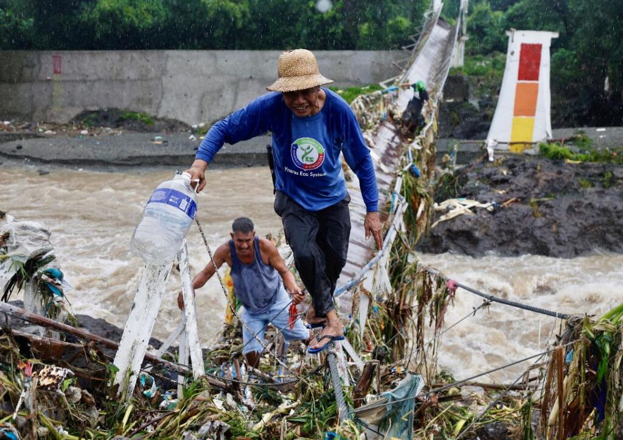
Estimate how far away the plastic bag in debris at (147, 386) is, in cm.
310.9
